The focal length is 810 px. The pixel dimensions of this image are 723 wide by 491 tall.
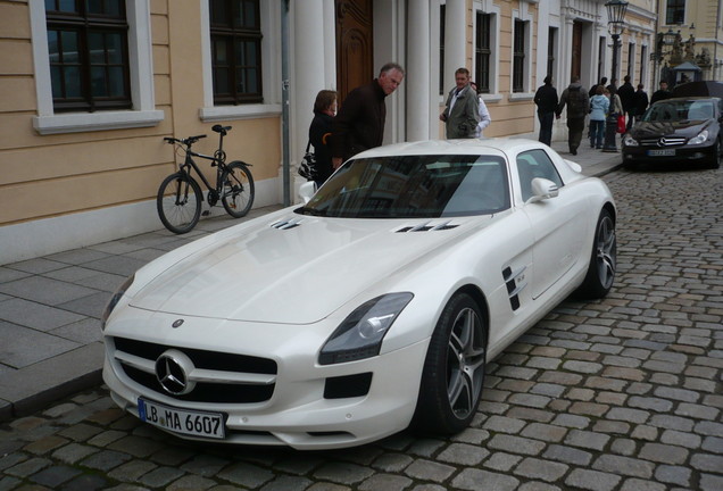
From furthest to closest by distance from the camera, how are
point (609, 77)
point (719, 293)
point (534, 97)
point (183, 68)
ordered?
point (609, 77) > point (534, 97) > point (183, 68) > point (719, 293)

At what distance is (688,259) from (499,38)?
12484 millimetres

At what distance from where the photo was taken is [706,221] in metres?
10.4

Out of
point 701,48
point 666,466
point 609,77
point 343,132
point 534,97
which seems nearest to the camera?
point 666,466

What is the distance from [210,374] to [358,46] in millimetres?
11887

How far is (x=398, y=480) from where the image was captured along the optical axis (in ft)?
11.6

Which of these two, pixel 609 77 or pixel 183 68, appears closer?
pixel 183 68

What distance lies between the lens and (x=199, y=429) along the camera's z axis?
3572 millimetres

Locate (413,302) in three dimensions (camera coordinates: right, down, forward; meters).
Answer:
(0.24, 0.26, 3.71)

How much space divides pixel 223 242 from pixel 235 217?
549cm

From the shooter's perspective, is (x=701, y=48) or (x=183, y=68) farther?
(x=701, y=48)

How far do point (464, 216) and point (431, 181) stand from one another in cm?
43

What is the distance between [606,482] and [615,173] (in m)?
14.0

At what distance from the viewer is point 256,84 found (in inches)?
457

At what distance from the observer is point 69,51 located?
8.73 m

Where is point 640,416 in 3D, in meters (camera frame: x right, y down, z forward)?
(1.45, 0.89, 4.18)

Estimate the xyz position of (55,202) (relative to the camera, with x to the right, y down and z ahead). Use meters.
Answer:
(-3.22, -0.45, 8.47)

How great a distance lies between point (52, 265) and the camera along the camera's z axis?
25.7 feet

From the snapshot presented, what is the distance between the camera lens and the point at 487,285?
168 inches

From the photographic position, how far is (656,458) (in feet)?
12.1

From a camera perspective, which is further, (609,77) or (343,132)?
(609,77)

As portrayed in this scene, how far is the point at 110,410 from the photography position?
455 centimetres

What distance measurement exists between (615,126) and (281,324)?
61.3ft
